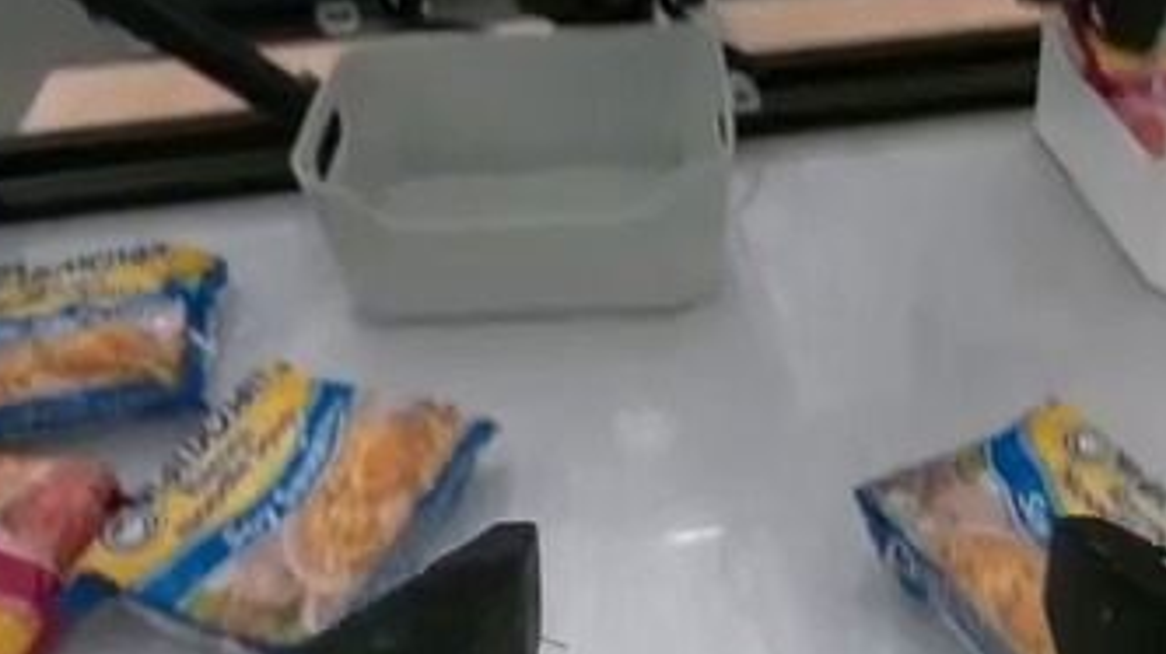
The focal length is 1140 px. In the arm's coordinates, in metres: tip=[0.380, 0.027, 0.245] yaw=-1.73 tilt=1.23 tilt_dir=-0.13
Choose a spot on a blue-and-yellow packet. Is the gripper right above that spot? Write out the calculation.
Blue-and-yellow packet: at (64, 344)
Going straight down, the gripper lands: below the image
Gap right in the image ≈ -0.283 m
Gap up in the image ≈ 0.291 m
Image right, in the arm's axes = (cos(yaw), sin(yaw)) = (cos(-1.73), sin(-1.73)) = (-0.159, -0.987)
Image up, in the arm's axes = (-sin(yaw), cos(yaw)) = (0.987, -0.159)
Move = gap right × image right + gap up × image up = -0.283 × (-0.159, -0.987) + 0.291 × (0.987, -0.159) = (0.332, 0.233) m
New position = tip + move = (0.380, 0.027) + (0.332, 0.233) = (0.712, 0.260) m
Distance to move = √(0.332² + 0.233²) = 0.406 m
Lined up (within 0.02 m)? 0.406 ≥ 0.02, so no
